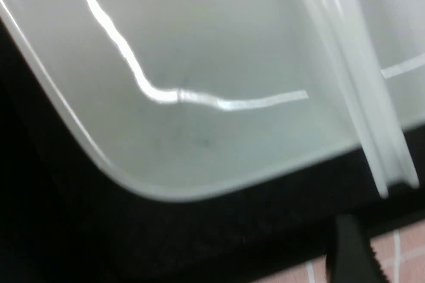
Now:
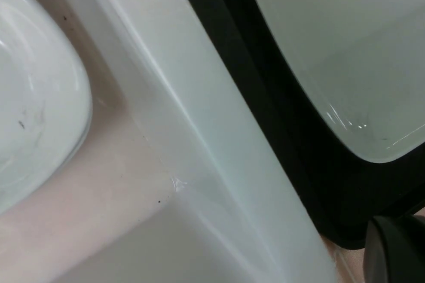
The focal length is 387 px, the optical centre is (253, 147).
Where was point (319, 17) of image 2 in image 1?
out of view
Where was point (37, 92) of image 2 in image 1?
out of view
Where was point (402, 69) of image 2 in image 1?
[291, 3]
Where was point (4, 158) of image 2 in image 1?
out of view
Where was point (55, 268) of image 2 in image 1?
out of view
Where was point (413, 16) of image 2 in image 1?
out of view
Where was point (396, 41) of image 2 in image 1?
out of view
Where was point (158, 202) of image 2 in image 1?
out of view
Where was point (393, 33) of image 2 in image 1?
out of view
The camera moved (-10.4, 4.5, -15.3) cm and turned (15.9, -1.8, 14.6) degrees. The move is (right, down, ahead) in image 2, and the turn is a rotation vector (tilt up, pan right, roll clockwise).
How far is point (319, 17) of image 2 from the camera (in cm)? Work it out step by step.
Same point in image 1: out of view, so can't triangulate
Depth by eye ≈ 27.4 cm
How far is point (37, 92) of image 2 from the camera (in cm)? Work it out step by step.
Same point in image 1: out of view, so can't triangulate
Depth by eye ≈ 20.1 cm
